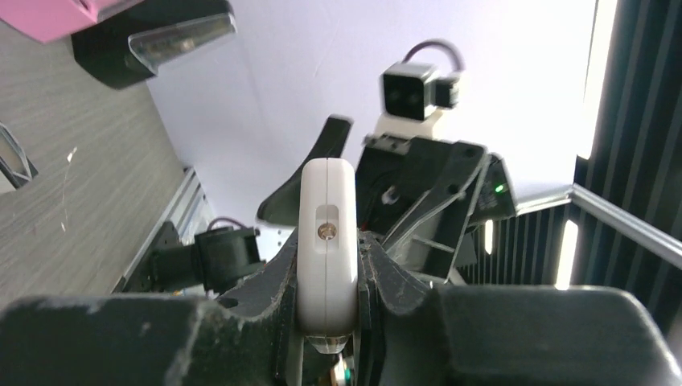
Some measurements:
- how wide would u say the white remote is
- 0.6 in
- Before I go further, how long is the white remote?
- 2.3 in
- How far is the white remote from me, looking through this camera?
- 3.8 in
